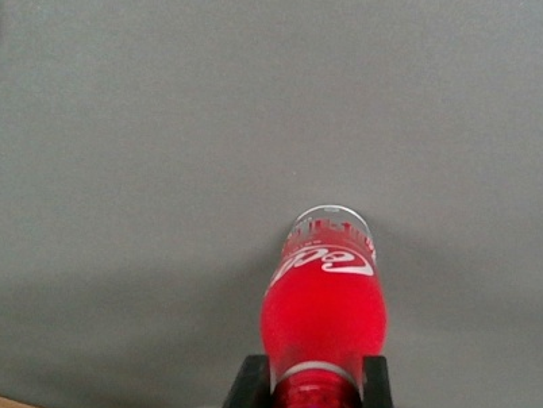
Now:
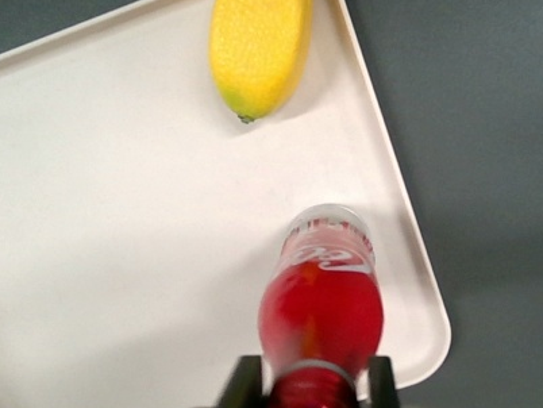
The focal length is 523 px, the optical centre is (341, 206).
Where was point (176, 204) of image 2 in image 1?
out of view
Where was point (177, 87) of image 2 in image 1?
out of view
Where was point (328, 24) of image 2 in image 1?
out of view
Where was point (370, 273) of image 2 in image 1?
moved
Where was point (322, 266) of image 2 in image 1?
moved
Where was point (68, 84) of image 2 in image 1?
out of view
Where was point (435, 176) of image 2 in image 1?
out of view
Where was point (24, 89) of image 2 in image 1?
out of view
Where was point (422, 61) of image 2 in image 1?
out of view
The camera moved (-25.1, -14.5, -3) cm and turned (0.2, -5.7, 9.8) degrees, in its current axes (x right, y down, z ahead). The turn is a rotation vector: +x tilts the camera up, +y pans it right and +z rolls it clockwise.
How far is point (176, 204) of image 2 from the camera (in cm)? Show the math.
Same point in image 1: out of view, so can't triangulate
Depth by eye ≈ 31.2 cm
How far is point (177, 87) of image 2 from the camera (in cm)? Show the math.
Same point in image 1: out of view, so can't triangulate
Depth by eye ≈ 29.9 cm
